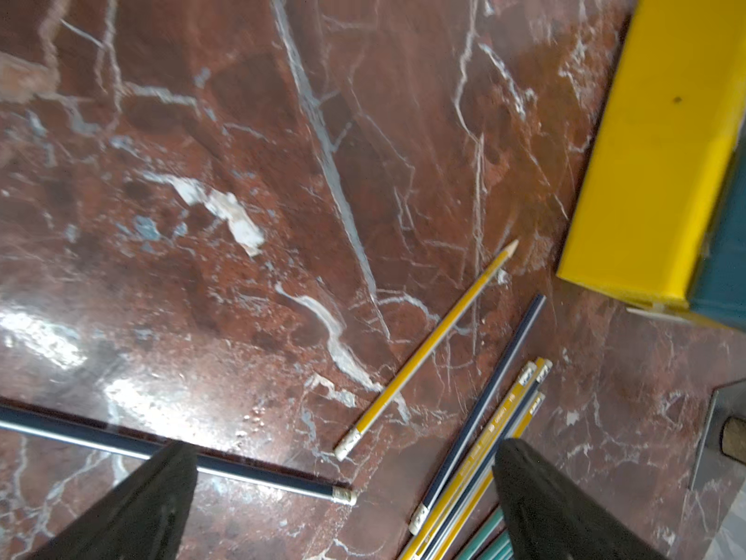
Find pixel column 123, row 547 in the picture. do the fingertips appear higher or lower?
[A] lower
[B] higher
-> B
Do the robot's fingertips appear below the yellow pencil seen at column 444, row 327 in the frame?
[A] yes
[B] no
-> A
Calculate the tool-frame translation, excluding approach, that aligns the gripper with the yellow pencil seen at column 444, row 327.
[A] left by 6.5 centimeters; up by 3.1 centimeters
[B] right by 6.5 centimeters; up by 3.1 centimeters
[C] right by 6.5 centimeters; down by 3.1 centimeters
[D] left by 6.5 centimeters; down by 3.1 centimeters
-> C
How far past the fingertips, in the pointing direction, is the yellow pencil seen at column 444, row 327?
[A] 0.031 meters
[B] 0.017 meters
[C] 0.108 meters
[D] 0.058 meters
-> C
